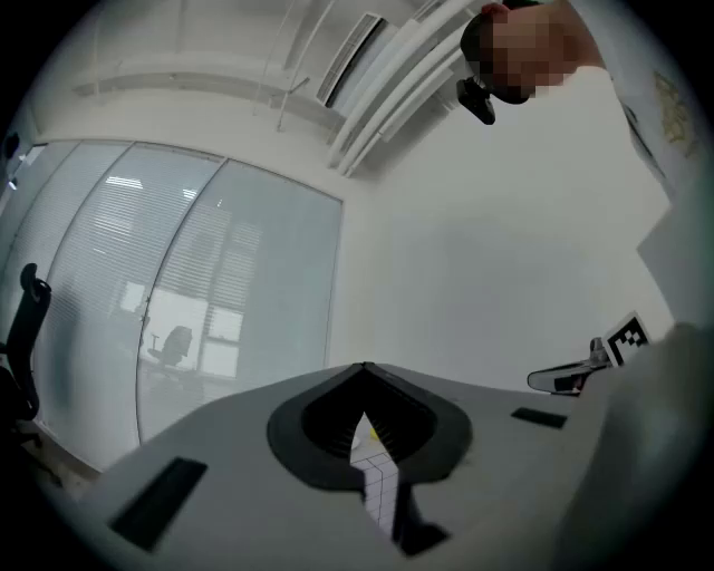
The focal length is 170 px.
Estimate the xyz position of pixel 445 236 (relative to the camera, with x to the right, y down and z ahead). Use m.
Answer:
(0.446, -0.237, 0.788)

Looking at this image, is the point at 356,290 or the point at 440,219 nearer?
the point at 440,219

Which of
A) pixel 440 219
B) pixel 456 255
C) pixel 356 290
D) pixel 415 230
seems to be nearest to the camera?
pixel 456 255

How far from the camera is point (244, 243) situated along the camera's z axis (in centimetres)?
90.1

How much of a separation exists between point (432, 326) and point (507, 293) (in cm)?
35.0

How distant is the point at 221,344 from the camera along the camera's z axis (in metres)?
0.700

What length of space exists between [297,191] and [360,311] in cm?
106.6

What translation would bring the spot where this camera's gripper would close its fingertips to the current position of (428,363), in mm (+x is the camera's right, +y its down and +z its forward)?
(311, 309, 578)

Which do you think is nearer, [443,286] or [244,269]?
[443,286]

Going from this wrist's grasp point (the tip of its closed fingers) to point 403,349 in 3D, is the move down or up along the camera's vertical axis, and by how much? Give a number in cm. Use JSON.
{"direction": "down", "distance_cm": 30.0}

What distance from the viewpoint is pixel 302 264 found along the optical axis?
1073 millimetres

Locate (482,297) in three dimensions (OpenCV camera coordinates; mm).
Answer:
(481, 54, 566)

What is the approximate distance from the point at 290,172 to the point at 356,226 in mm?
739

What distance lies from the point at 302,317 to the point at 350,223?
86.7 centimetres

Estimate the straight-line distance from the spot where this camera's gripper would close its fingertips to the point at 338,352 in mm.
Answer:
986

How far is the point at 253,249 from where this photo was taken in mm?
924

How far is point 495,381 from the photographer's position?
16.89 inches

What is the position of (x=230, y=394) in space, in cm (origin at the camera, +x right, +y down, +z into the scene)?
(-65.6, 57.1, 64.5)

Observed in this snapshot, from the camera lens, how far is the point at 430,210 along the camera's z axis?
0.923 meters

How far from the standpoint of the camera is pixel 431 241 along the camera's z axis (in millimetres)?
866

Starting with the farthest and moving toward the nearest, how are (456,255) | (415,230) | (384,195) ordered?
1. (384,195)
2. (415,230)
3. (456,255)

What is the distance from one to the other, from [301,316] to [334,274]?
1.204ft

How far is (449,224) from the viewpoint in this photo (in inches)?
30.81

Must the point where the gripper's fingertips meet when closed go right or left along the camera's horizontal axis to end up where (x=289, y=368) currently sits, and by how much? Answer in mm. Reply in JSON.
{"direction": "left", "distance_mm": 395}

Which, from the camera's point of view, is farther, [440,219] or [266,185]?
[266,185]

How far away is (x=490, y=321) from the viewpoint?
51.4 cm

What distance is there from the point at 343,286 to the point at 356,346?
0.422 metres
